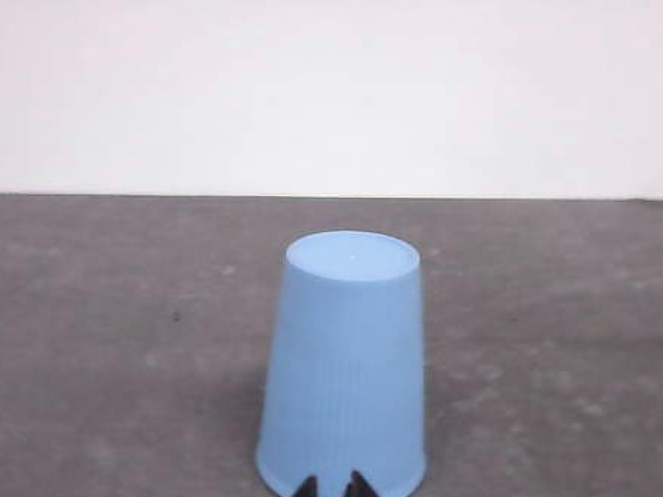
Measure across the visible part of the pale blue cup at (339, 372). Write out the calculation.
True span ≈ 6.9 cm
Edges: (268, 372), (422, 372)
Span in pixels = 422 − 268 = 154 px
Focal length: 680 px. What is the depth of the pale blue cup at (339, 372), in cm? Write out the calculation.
Depth = focal length × true span / span in pixels = 680 × 6.9 / 154 = 30.5 cm
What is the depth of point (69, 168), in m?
0.701
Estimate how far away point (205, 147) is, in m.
0.697
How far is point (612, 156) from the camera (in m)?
0.723
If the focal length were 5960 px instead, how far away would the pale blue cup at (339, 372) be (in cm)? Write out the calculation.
Depth = focal length × true span / span in pixels = 5960 × 6.9 / 154 = 267.0 cm
